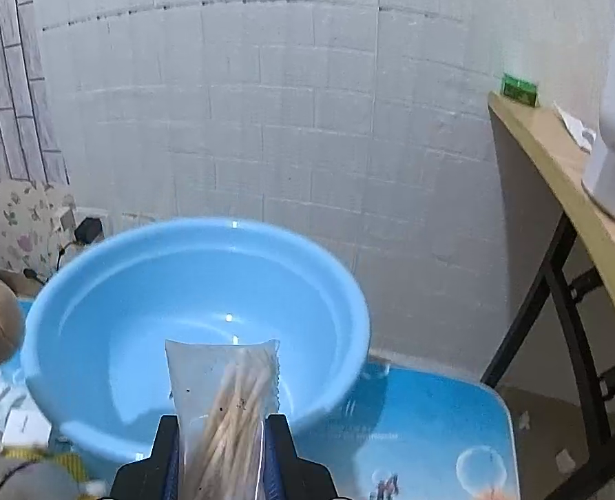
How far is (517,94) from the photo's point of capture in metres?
0.570

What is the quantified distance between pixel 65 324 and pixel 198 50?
580 millimetres

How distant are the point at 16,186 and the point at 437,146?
103.3 centimetres

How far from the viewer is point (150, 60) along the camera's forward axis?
2.341 ft

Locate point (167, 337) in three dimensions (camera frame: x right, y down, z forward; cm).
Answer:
(-13.1, 8.1, 37.3)

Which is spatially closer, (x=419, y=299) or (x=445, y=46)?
(x=445, y=46)

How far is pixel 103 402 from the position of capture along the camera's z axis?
29.5 cm

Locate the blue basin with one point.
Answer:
[197, 332]

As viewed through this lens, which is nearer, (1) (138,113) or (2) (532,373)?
(1) (138,113)

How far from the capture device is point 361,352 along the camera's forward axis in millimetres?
262

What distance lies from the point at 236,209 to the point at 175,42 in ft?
1.186

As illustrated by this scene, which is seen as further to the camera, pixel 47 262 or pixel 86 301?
pixel 47 262

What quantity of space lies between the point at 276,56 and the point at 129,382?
0.581m

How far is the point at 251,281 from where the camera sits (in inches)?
15.08

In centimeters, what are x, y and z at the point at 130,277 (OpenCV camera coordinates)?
(-16.1, 2.3, 36.1)

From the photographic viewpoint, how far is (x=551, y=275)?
62.4cm

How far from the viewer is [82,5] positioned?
2.144 ft

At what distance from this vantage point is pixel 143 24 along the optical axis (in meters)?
0.671
